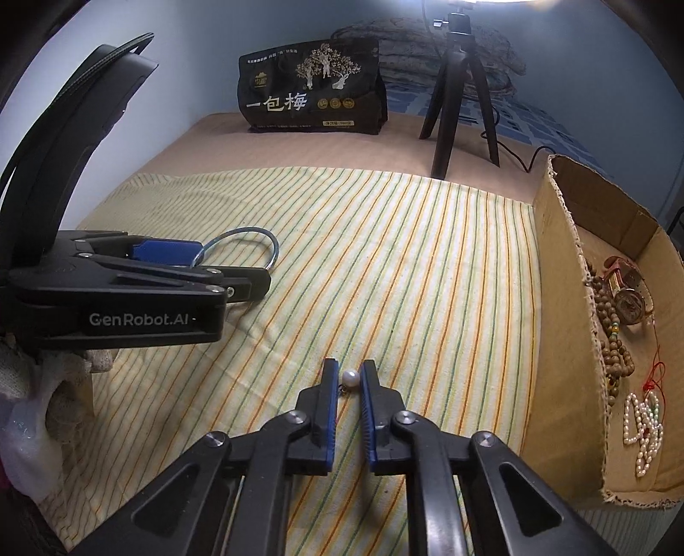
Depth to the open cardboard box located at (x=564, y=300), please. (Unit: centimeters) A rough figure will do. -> 9
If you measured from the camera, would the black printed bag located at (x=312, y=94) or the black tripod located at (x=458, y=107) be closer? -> black tripod
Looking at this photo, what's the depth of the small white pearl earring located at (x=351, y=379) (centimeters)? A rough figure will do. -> 12
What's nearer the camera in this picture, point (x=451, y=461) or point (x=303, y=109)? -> point (x=451, y=461)
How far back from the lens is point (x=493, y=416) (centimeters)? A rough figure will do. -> 10
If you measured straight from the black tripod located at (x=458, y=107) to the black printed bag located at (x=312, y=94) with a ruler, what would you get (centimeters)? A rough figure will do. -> 21
